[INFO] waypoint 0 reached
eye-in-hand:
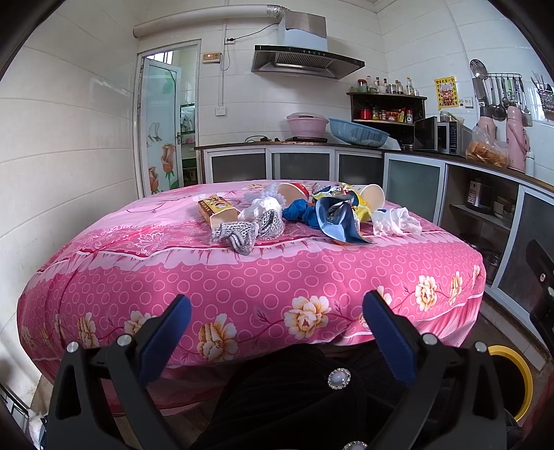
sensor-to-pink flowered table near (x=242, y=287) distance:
0.207 meters
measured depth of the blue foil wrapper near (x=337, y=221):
0.272 meters
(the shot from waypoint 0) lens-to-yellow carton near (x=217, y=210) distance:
0.340 meters
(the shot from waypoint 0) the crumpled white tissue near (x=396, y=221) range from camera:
0.304 meters
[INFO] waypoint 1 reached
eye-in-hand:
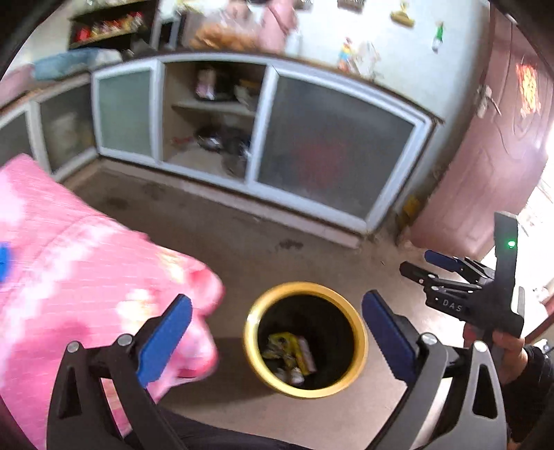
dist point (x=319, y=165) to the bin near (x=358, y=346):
0.670 meters
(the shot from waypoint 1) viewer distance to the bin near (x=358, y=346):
0.409 meters
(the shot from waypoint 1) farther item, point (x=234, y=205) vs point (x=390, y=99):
point (x=234, y=205)
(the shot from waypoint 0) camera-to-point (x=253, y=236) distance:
0.274 meters
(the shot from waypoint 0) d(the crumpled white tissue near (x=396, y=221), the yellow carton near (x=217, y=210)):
0.293 meters
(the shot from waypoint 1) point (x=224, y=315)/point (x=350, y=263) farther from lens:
point (x=350, y=263)
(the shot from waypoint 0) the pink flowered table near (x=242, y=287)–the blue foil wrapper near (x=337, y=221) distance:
0.149 meters
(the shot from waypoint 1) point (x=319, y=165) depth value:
0.814 meters
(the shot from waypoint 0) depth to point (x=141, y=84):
1.419 meters
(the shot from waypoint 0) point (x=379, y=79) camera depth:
1.688 meters
